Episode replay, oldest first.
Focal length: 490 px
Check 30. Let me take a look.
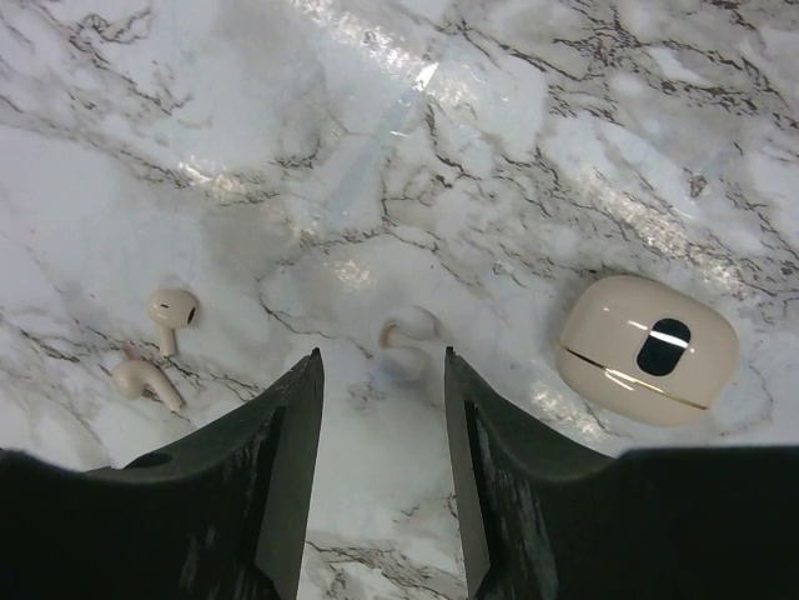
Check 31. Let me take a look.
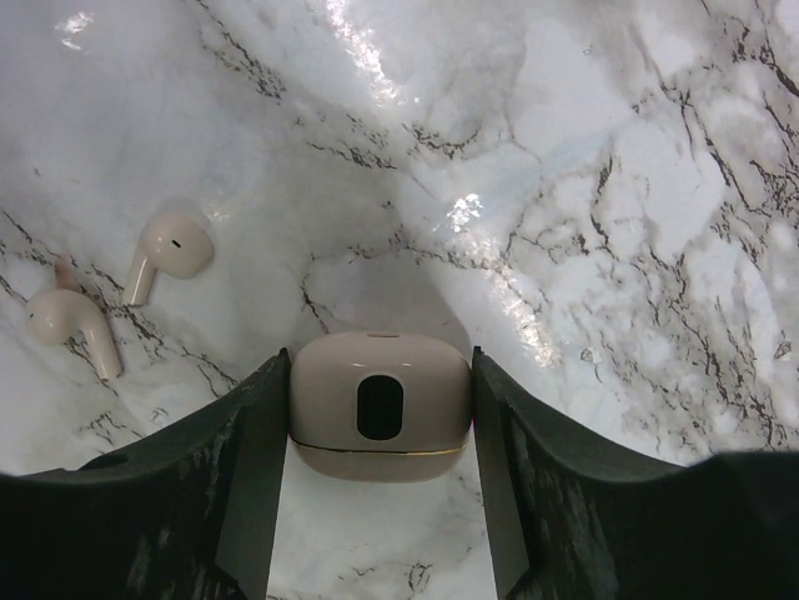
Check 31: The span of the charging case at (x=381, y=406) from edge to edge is 0.050m.
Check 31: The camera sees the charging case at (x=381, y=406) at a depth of 0.133m.
